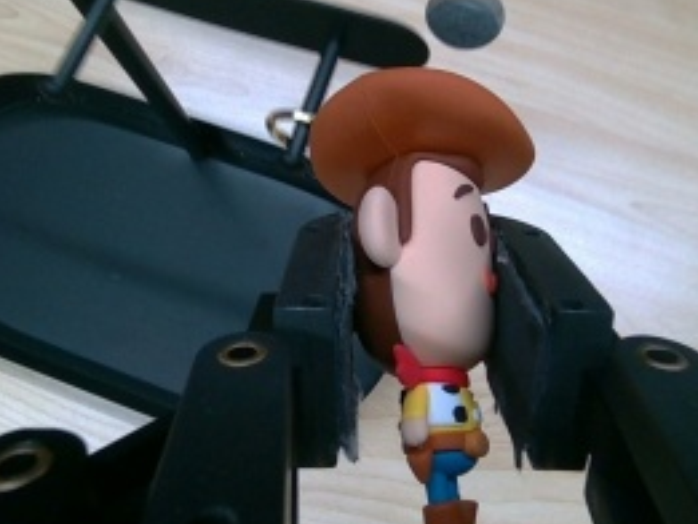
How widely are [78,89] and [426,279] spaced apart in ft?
1.062

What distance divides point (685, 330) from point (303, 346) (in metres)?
0.311

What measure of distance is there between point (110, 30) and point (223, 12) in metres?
0.080

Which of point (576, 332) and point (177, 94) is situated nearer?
point (576, 332)

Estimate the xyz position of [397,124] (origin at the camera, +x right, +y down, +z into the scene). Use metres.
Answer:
(0.008, -0.023, 0.095)

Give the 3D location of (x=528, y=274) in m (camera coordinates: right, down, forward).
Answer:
(0.026, 0.002, 0.083)

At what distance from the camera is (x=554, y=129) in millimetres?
343

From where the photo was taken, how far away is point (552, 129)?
13.50 inches

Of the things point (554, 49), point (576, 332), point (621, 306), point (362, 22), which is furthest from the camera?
point (554, 49)

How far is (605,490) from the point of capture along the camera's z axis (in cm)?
7.2

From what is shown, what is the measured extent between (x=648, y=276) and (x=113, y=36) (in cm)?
29.6

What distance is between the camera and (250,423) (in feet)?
0.201

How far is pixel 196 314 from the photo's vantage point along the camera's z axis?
0.331 m

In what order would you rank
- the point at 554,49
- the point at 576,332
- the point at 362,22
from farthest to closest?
the point at 554,49 → the point at 362,22 → the point at 576,332

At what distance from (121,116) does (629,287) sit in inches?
12.38

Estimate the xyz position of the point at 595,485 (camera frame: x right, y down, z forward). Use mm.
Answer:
(32, 29, 75)

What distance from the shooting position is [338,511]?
1.018 ft

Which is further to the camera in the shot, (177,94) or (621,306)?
(177,94)

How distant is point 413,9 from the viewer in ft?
1.181

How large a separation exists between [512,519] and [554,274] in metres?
0.266

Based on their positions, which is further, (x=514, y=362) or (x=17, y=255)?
(x=17, y=255)

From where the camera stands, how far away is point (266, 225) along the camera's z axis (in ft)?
1.108

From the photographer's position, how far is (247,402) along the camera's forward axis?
0.065 m
